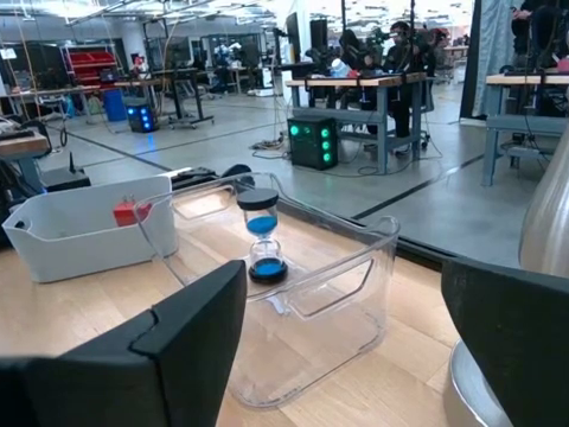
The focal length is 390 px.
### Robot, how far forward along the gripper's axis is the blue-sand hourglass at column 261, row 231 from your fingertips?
29.4 cm

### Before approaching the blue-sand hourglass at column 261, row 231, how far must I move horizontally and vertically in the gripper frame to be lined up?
6.8 cm to the left / 11.4 cm down

